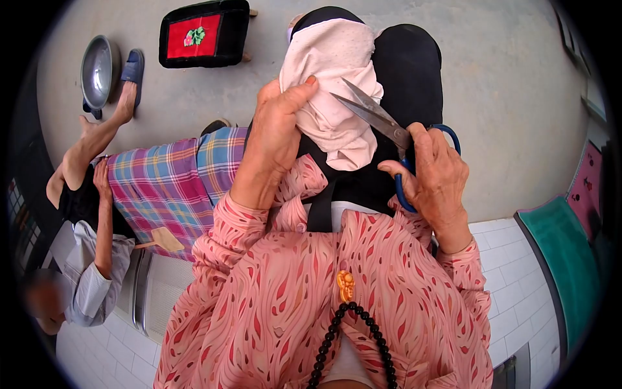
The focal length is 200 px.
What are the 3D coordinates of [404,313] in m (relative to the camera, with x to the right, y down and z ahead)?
(0.090, 0.116, 0.151)

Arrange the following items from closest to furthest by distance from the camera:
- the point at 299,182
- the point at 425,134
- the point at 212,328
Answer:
the point at 212,328
the point at 425,134
the point at 299,182

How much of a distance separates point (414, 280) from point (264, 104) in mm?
239

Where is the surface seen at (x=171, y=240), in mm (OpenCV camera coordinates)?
(-508, 174, 582)

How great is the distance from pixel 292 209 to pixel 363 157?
0.11 meters

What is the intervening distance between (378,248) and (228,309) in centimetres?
16.8

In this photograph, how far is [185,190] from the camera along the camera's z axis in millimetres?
416

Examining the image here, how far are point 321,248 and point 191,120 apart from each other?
0.78m

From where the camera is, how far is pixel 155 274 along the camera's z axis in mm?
664

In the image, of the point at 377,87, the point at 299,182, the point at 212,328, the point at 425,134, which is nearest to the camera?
the point at 212,328

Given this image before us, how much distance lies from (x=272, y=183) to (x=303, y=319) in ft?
0.46

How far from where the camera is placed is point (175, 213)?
49.6cm

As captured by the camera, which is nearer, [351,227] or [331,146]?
[351,227]

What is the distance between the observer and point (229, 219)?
216 millimetres

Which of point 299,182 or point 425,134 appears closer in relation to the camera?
point 425,134

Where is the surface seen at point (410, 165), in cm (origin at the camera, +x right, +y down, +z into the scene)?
(11.8, -3.3, 21.5)

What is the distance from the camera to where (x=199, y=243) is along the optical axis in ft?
0.78

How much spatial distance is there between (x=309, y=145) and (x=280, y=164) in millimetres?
65

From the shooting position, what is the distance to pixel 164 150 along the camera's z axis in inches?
14.30

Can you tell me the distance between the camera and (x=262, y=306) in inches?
5.64

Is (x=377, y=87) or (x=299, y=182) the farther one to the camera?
(x=299, y=182)

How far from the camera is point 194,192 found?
0.43m

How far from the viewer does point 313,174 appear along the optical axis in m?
0.27
